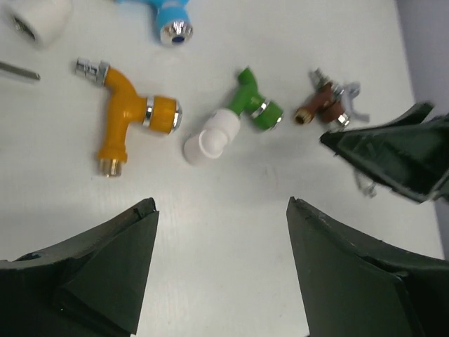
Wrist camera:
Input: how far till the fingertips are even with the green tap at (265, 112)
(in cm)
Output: 20.1 cm
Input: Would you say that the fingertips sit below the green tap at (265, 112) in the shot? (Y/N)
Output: Y
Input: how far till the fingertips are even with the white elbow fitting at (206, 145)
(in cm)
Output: 13.0 cm
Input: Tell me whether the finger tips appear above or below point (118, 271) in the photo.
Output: above
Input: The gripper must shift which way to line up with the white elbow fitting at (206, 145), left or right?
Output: left
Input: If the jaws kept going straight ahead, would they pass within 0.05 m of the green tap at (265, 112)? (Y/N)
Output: N
